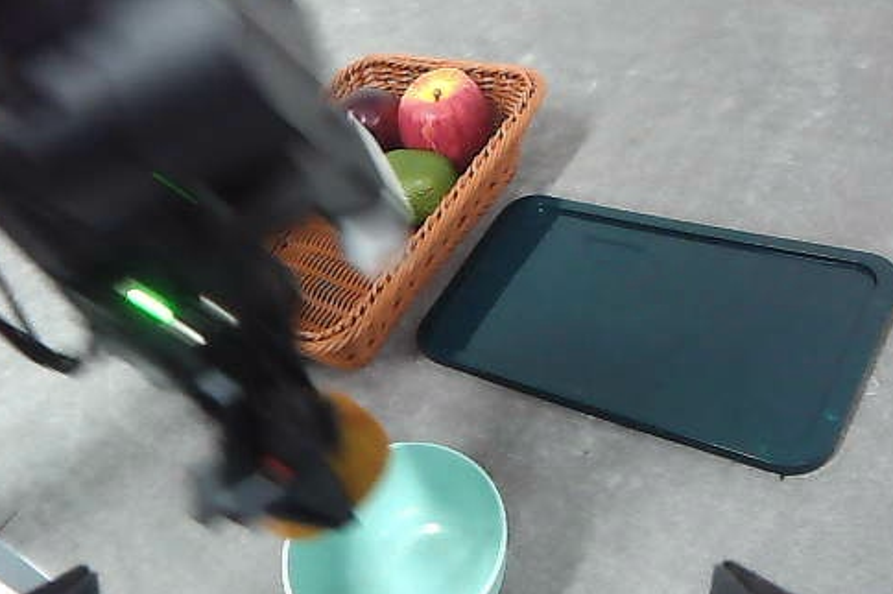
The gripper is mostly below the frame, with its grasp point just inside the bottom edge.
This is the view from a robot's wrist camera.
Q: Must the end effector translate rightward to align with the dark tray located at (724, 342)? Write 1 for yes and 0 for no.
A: 1
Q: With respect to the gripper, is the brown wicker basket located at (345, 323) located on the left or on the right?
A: Left.
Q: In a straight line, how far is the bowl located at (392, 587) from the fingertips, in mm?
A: 351mm.
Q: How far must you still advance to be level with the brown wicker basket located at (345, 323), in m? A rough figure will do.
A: 0.40m.
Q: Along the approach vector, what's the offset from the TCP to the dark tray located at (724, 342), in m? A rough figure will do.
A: 0.37m.
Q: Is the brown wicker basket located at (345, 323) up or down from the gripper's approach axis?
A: Down.
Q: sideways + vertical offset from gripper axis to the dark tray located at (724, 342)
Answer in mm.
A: 192mm right / 82mm down.
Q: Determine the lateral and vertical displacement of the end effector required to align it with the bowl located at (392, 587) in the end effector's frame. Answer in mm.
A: 7mm left / 199mm down.
